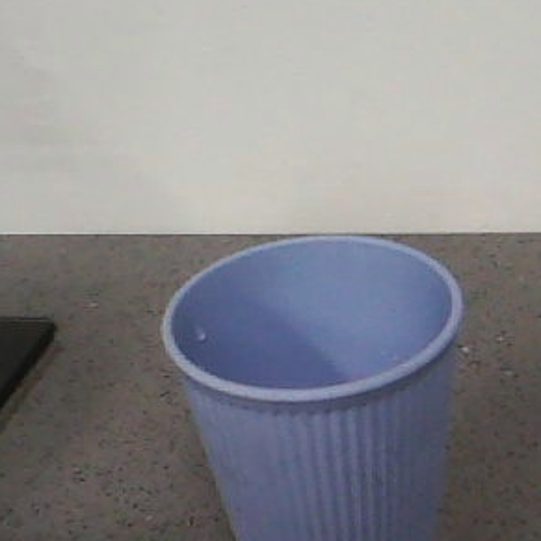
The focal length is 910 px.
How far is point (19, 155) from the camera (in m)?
0.54
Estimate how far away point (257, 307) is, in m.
0.29
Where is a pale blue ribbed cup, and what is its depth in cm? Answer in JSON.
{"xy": [311, 344], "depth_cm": 29.8}
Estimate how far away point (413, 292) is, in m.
0.27
